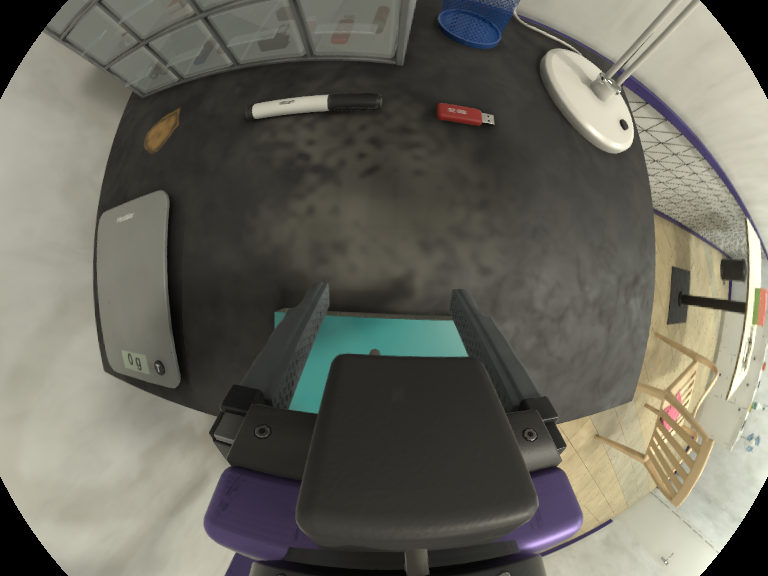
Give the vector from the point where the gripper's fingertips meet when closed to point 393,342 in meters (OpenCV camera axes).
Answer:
(0.003, 0.037, 0.030)

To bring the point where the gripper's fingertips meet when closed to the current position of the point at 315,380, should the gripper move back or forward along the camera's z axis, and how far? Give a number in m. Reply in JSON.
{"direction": "forward", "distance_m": 0.032}

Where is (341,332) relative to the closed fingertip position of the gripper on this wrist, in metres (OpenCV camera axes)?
(-0.037, 0.029, 0.029)

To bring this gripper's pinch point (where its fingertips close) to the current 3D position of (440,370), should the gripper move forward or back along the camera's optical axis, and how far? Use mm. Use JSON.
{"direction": "back", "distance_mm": 123}

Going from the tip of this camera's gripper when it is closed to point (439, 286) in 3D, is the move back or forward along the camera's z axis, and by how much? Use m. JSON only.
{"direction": "forward", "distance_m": 0.050}

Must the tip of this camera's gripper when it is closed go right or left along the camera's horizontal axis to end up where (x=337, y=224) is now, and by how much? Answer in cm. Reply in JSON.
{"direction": "left", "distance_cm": 4.4}

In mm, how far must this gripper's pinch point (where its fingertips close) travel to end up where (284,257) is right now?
107

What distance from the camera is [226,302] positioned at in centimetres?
21.7

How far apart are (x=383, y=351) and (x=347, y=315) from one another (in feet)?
0.13

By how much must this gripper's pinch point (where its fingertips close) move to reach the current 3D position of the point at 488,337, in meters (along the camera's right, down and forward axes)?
(0.044, 0.017, -0.057)

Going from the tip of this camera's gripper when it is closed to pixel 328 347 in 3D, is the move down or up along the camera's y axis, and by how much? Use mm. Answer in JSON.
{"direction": "down", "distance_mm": 41}

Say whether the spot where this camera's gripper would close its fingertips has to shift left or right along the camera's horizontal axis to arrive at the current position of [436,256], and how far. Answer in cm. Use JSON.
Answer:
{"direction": "right", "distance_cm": 4.1}

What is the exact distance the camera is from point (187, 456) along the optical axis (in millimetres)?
528

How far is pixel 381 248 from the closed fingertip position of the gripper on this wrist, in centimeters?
6.2

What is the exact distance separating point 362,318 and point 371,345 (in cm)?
2.3

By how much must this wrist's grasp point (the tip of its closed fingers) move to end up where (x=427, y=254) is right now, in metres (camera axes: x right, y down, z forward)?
(0.033, -0.035, 0.048)

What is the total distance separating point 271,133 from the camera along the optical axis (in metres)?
0.21

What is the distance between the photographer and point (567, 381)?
0.23 meters

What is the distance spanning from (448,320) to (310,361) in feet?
0.38

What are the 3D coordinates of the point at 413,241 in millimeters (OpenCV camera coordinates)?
(25, -39, 215)
